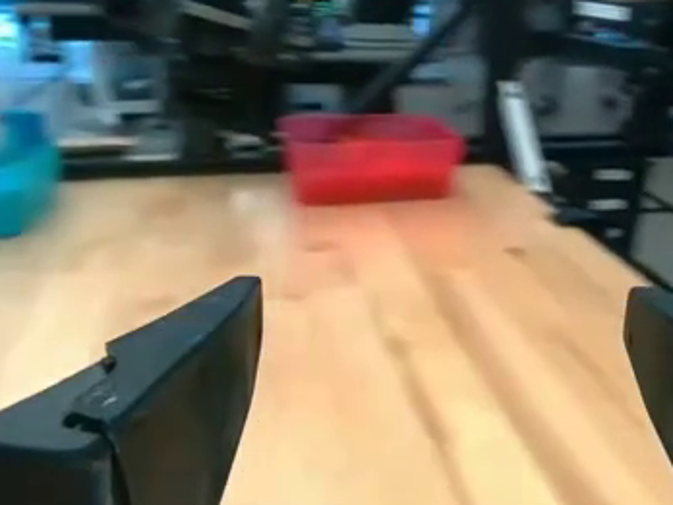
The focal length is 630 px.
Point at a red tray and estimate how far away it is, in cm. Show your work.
Location: (387, 161)
Endpoints: (285, 159), (461, 159)
Size in pixels = 461 − 285 = 176 px
Physical size ≈ 18.8 cm
Depth = focal length × physical size ÷ size in pixels = 630 × 18.8 ÷ 176 = 67.3 cm
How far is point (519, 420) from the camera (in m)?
0.362
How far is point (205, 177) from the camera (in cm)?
72.8
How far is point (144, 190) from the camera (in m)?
0.677
